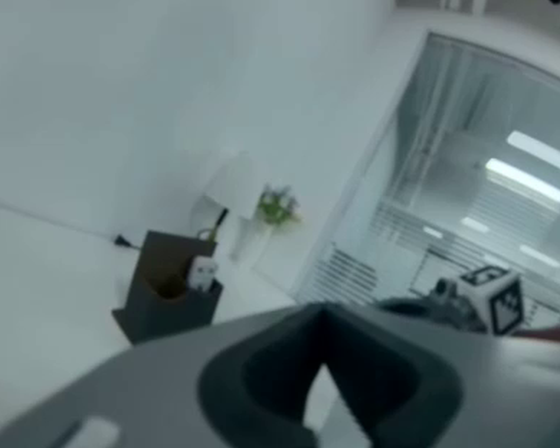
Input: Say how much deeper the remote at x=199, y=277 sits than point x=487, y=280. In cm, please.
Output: Approx. 21.7 centimeters
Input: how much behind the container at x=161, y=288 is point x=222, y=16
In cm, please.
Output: Approx. 6.3 centimeters
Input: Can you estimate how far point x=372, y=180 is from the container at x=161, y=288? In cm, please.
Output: Approx. 83.1 centimeters
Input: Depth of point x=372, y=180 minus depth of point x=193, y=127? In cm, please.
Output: Approx. 31.1 centimeters
